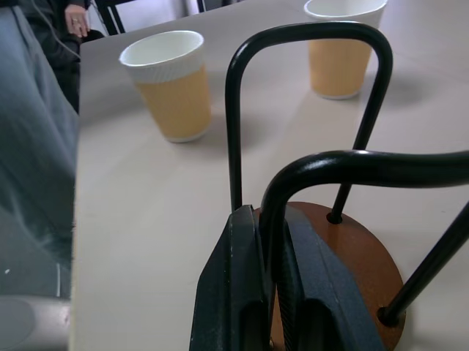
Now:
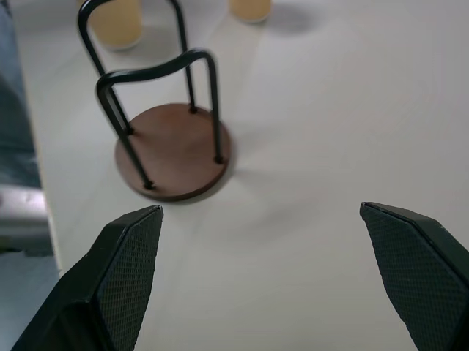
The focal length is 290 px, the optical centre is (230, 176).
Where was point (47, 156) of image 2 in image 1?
[85, 292]
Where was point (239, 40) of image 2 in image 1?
[332, 120]
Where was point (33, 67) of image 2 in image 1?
[87, 167]
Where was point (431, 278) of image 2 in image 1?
on the gripper
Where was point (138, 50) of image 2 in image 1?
[207, 139]
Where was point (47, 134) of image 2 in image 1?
[90, 255]
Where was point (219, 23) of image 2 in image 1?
[301, 102]
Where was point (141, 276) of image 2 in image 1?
on the gripper
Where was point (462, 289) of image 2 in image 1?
on the gripper
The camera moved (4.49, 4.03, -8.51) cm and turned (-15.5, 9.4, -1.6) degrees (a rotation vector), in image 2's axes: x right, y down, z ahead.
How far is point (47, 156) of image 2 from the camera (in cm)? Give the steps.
In image 1: (85, 292)
Lens distortion: small
Corrected for the turn = (85, 292) rotated by (15.5, -9.4, 1.6) degrees = (30, 210)
Disparity in y = 210 - 156 = 54 px
Pixels from centre = 210 - 176 = 34 px
Depth = (focal length * move down - pixels from centre * move ahead) / disparity = (290 * 4.03 - 34 * (-8.51)) / 54 = (1168.7 - (-289.34)) / 54 = 1458.04 / 54 = 27.0 cm
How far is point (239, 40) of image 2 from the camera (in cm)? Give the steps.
In image 1: (332, 120)
Lens distortion: small
Corrected for the turn = (332, 120) rotated by (15.5, -9.4, 1.6) degrees = (290, 39)
Disparity in x = 290 - 239 = 51 px
Pixels from centre = 290 - 230 = 60 px
Depth = (focal length * move right - pixels from centre * move ahead) / disparity = (290 * 4.49 - 60 * (-8.51)) / 51 = (1302.1 - (-510.6)) / 51 = 1812.7 / 51 = 35.5 cm
